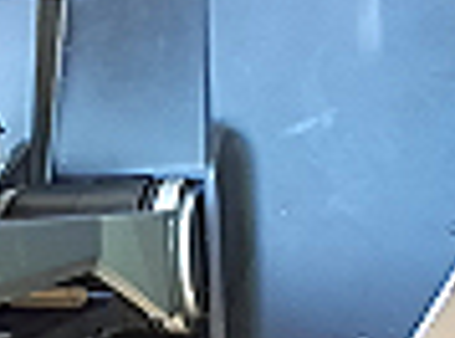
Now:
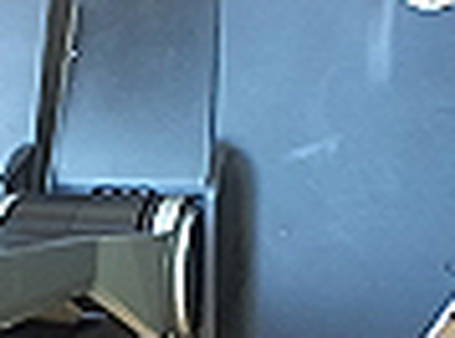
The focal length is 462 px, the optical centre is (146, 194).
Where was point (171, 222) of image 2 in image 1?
[171, 203]
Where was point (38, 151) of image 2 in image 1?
[37, 145]
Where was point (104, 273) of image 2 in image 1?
[109, 252]
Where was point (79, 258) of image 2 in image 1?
[81, 234]
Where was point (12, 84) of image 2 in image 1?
[6, 83]
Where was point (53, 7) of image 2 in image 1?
[43, 6]
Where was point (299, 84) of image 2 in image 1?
[291, 61]
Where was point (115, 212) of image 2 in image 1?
[114, 198]
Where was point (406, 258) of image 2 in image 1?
[409, 225]
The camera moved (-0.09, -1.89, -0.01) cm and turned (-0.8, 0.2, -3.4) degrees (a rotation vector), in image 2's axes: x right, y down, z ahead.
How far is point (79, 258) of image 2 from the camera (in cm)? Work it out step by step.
Match in image 1: (81, 234)
Lens distortion: small
Without the rotation = (81, 234) rotated by (0.8, -0.2, 3.4) degrees = (77, 224)
Disparity in y = 224 - 258 = -34 px
Pixels from centre = 224 - 194 = 30 px
Depth = (focal length * move down - pixels from centre * move ahead) / disparity = (462 * (-1.89) - 30 * (-0.01)) / (-34) = (-873.18 - (-0.3)) / (-34) = -872.88 / (-34) = 25.7 cm
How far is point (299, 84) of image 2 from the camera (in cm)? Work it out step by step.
Match in image 1: (291, 61)
Lens distortion: small
Without the rotation = (291, 61) rotated by (0.8, -0.2, 3.4) degrees = (298, 63)
Disparity in y = 63 - 84 = -21 px
Pixels from centre = 63 - 194 = -131 px
Depth = (focal length * move down - pixels from centre * move ahead) / disparity = (462 * (-1.89) - (-131) * (-0.01)) / (-21) = (-873.18 - 1.31) / (-21) = -874.49 / (-21) = 41.6 cm
